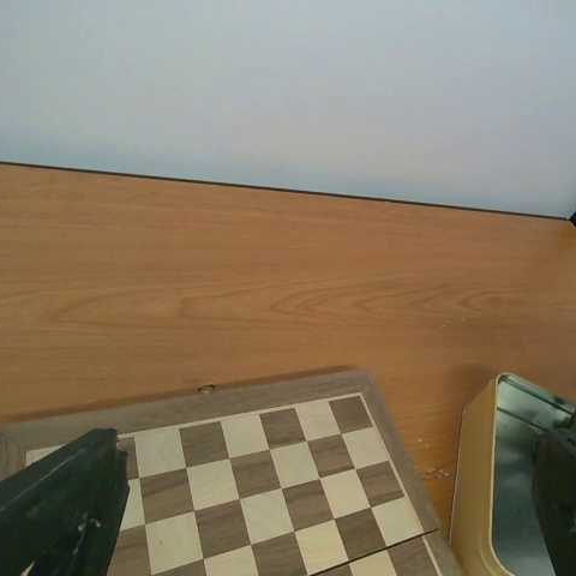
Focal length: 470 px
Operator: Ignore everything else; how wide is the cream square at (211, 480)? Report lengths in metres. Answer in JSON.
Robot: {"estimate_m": 0.029}
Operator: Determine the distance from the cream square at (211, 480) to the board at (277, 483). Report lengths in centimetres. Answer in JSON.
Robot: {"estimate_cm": 4.7}
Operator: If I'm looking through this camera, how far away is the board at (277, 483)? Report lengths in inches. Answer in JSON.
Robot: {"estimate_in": 13.2}
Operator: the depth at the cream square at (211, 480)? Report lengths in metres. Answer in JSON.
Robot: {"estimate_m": 0.322}
